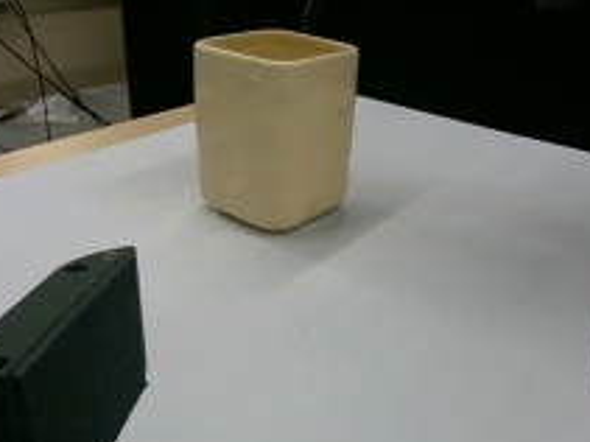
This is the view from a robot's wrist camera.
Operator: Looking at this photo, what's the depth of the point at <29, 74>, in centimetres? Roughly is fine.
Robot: Approximately 159 cm.
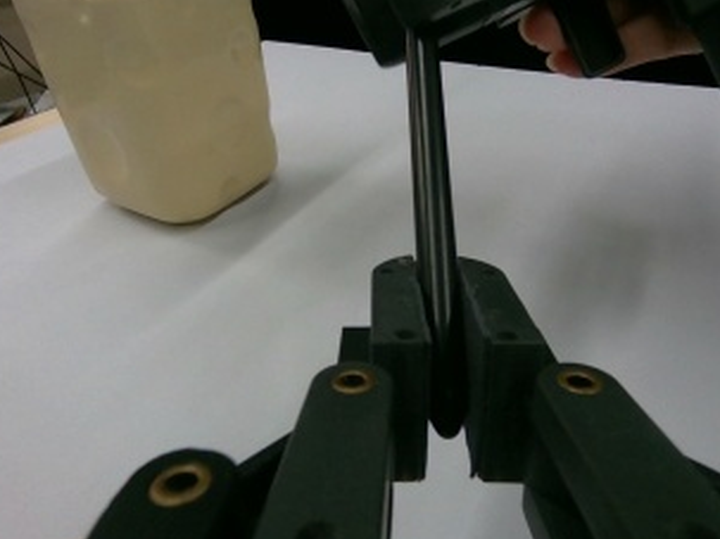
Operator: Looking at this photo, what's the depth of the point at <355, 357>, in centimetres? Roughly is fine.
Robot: Approximately 9 cm.
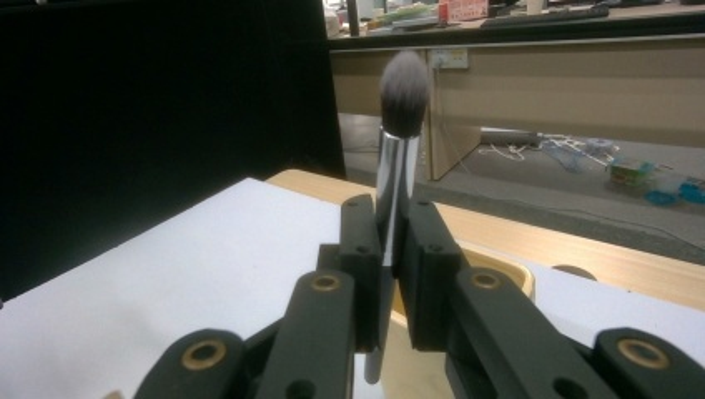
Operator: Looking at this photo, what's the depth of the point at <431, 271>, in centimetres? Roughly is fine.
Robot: Approximately 7 cm.
